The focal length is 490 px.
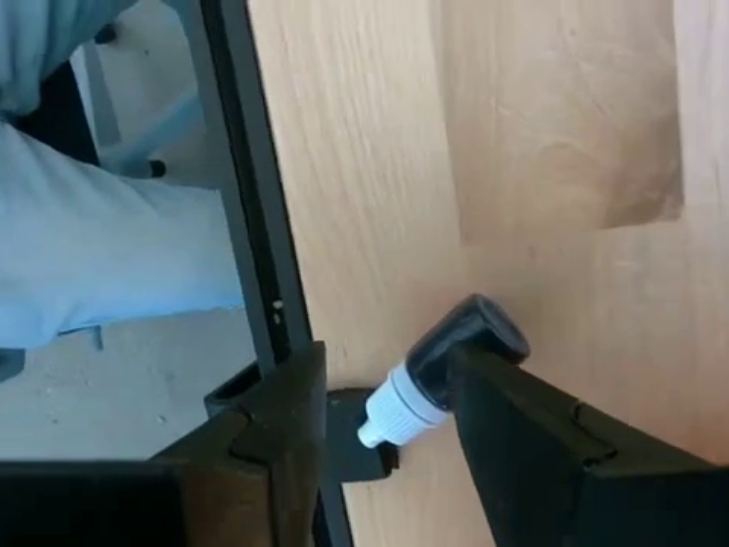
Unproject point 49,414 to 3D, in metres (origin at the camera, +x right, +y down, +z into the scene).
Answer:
(-0.886, 0.395, 1.318)

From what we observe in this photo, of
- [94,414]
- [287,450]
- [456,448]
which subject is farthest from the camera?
[94,414]

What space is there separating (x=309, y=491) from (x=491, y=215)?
0.067m

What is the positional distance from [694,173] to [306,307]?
88mm

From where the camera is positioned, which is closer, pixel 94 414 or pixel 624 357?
pixel 624 357

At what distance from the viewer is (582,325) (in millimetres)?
109

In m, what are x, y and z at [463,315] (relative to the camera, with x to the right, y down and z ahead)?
(0.020, 0.009, 0.103)

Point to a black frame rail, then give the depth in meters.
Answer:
[255, 228], 0.123 meters

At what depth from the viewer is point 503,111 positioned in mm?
102

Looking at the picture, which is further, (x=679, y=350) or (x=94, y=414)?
(x=94, y=414)

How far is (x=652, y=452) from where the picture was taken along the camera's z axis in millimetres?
61

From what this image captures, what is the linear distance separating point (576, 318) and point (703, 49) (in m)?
0.055

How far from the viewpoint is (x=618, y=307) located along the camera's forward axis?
0.106m

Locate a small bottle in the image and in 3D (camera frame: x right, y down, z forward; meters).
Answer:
(436, 377), at (0.015, 0.022, 0.103)

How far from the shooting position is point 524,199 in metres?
0.106

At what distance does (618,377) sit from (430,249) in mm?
50

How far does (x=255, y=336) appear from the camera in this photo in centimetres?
13.0

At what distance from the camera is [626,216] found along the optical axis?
0.101m

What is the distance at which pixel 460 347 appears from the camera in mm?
102
